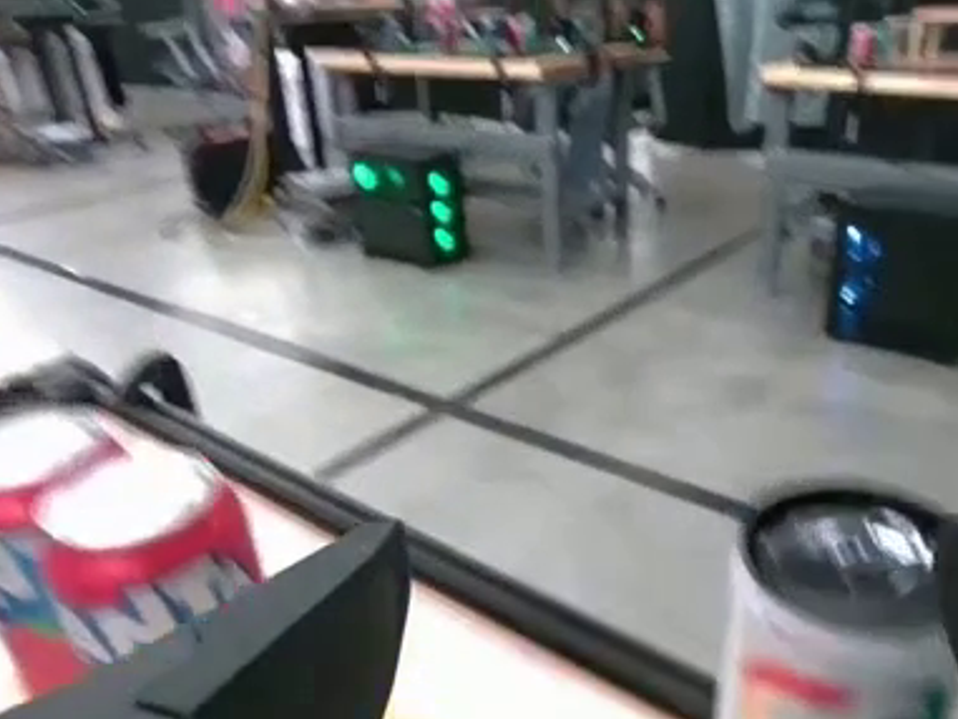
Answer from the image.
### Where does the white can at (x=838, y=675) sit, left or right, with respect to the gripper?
right

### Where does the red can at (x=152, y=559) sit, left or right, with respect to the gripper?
left

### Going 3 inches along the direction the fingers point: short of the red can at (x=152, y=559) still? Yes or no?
yes

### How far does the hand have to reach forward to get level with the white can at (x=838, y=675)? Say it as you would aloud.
two inches

